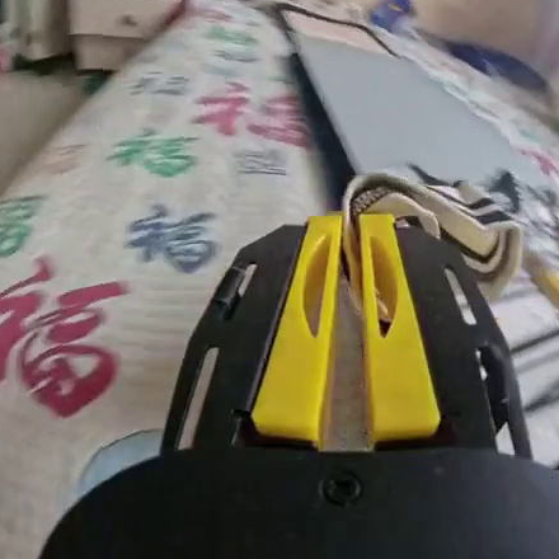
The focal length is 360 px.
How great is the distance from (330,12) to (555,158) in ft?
4.026

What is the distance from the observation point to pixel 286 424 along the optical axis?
68 millimetres

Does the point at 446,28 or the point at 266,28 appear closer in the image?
the point at 266,28

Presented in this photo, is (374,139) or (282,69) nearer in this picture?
(374,139)

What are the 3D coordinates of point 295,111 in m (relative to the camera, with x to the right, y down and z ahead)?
(0.020, -0.289, 0.576)

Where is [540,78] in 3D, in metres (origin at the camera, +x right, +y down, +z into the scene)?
(1.646, -1.248, 1.617)

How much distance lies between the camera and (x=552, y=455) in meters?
0.212

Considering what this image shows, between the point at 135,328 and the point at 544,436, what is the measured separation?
328mm

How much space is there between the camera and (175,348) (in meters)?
0.264

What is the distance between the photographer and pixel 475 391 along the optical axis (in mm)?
65

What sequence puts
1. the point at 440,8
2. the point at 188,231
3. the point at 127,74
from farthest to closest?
the point at 440,8
the point at 127,74
the point at 188,231

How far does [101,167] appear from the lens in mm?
387

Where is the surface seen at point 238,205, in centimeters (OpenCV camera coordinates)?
(-4.6, -7.8, 38.1)

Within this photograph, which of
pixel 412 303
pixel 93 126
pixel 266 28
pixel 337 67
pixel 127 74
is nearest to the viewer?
pixel 412 303

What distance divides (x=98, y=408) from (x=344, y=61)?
98.8cm

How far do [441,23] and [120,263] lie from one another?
2.286 m

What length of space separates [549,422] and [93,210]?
0.459m

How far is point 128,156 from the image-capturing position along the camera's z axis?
412 mm

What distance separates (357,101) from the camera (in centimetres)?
65.6

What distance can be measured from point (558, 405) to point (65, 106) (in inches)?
73.05

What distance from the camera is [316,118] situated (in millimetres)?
564

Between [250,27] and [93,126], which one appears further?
[250,27]

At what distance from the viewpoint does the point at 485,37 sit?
5.503ft
